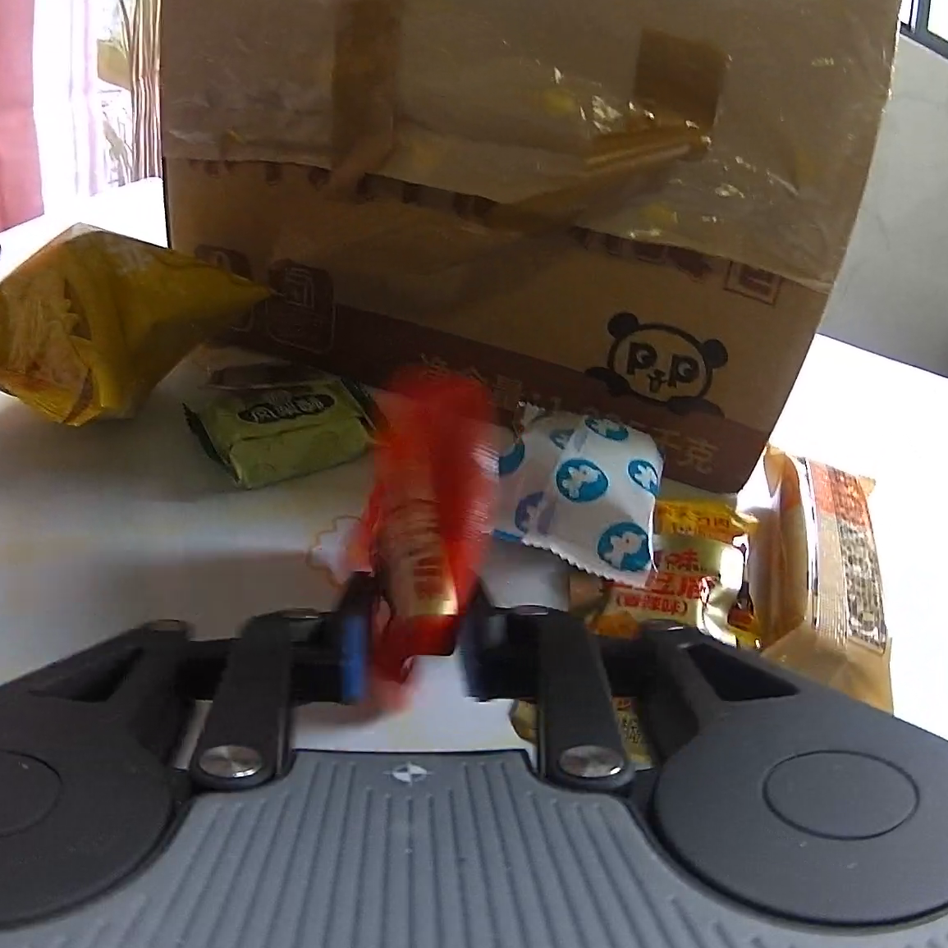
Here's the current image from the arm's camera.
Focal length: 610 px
Do you think the cardboard box at pixel [557, 147] or the green packet at pixel [270, 436] is closer to the camera? The cardboard box
Kindly provide the distance between the cardboard box at pixel [557, 147] and the green packet at pixel [270, 436]. 142 mm
The green packet at pixel [270, 436], length end to end? 68 mm
